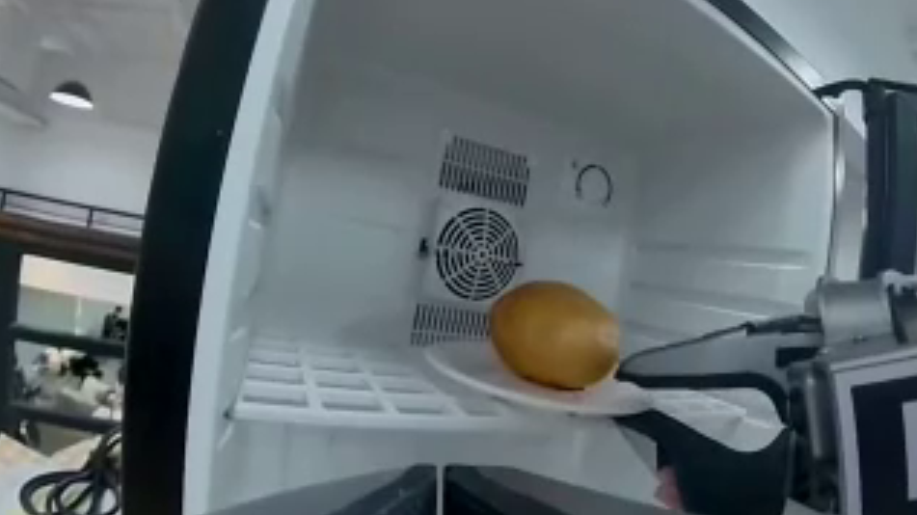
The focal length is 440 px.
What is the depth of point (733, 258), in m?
0.329
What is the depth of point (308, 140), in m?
0.337
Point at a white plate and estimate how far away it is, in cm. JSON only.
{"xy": [481, 377], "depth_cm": 24.9}
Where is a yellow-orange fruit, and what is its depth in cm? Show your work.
Pixel: (556, 337)
Opposite edges: (490, 335), (620, 335)
Apparent size = 620 - 490 = 130 px
Physical size ≈ 8.1 cm
Depth = focal length × physical size / apparent size = 440 × 8.1 / 130 = 27.4 cm
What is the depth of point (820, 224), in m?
0.264
